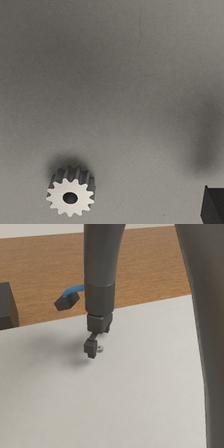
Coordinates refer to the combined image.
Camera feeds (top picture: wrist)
Q1. Say the move that gets the fingers lined up with the gear. Measure in centimeters. Answer in a sentence.
A1. Pointing the fingers straight at the gear calls for a shift of 0.9 cm to the left and 0.4 cm up.

Q2. what's the forward distance to the gear from the fingertips along the tool axis
Measure in centimeters. Answer in a sentence.
A2. For the fingertips to be even with the gear, the arm must advance 0.6 cm.

